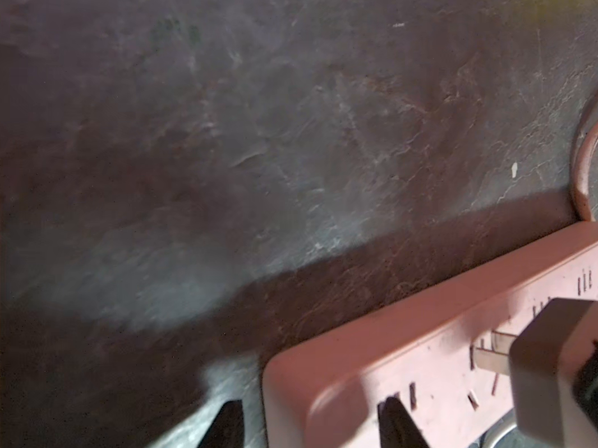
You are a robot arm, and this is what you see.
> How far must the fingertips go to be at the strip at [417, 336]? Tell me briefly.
About 38 millimeters.
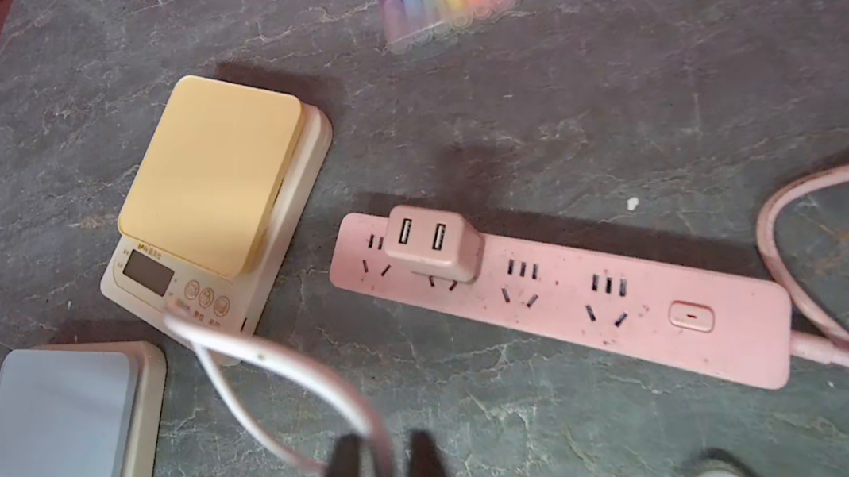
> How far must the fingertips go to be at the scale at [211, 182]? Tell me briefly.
About 310 millimeters.
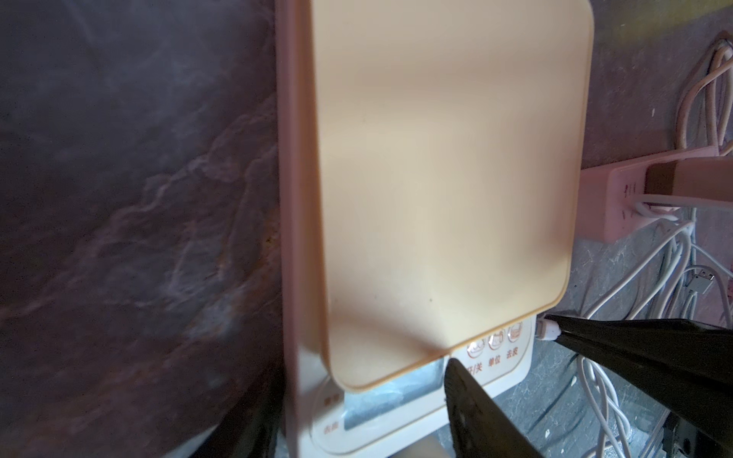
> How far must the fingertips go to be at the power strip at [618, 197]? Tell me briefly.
About 186 millimeters.
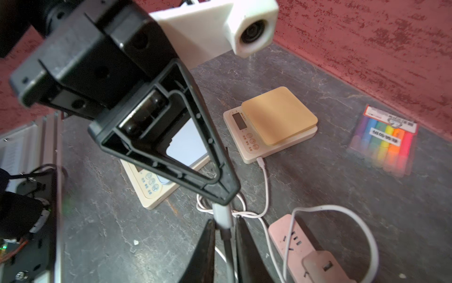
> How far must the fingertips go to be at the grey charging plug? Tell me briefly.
About 11 millimeters.
